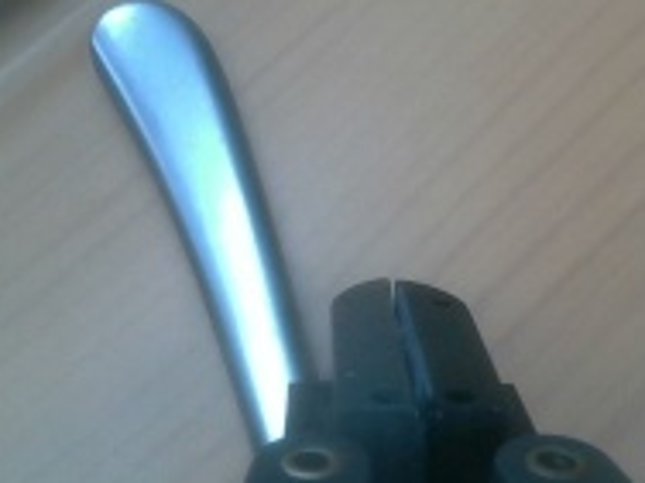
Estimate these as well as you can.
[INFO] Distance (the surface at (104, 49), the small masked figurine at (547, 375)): No small masked figurine in view
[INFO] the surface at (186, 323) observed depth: 11.4 cm
